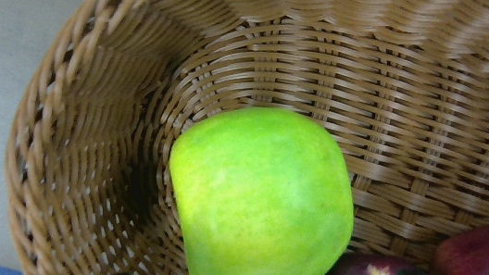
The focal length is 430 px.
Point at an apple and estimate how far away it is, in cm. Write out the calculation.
Location: (260, 180)
Edge pixels: (179, 220), (350, 189)
Span in pixels = √((350 - 179)² + (220 - 189)²) = 174 px
Real span ≈ 7.3 cm
Distance from the camera = focal length · real span / span in pixels = 430 · 7.3 / 174 = 18.0 cm
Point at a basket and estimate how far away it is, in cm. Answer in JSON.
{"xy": [363, 19], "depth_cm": 21.1}
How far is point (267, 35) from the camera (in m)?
0.217
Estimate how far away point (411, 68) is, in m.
0.228
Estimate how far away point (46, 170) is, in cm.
17.5
